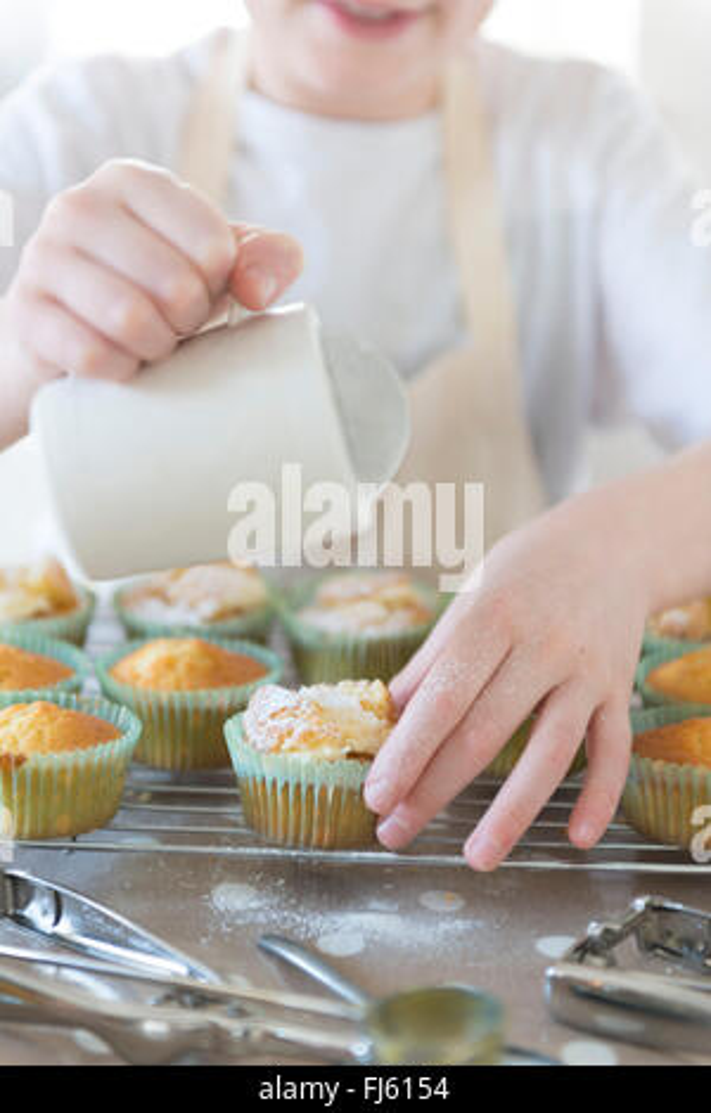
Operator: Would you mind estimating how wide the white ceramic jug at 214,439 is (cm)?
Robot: 6.5 cm
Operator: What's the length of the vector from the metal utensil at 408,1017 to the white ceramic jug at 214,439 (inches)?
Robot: 6.9 in
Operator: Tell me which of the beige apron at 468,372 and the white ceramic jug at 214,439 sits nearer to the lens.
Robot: the white ceramic jug
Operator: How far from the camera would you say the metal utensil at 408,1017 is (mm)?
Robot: 558 mm
